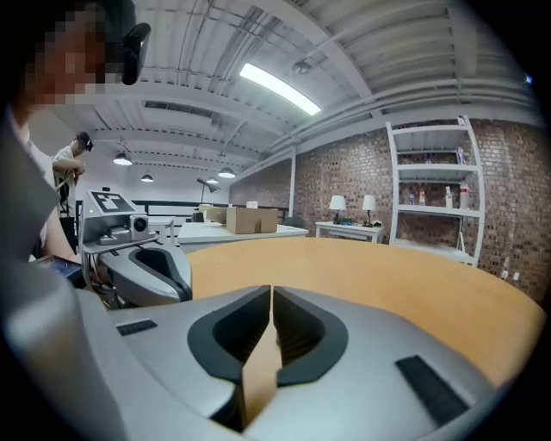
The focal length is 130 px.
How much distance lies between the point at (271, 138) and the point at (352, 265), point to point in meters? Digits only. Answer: 3.65
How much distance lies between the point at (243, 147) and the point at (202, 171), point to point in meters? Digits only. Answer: 2.14
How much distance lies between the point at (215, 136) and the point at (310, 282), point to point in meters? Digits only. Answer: 4.07
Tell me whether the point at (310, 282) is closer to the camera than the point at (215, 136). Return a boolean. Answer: True
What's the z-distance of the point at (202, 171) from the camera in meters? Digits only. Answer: 4.66
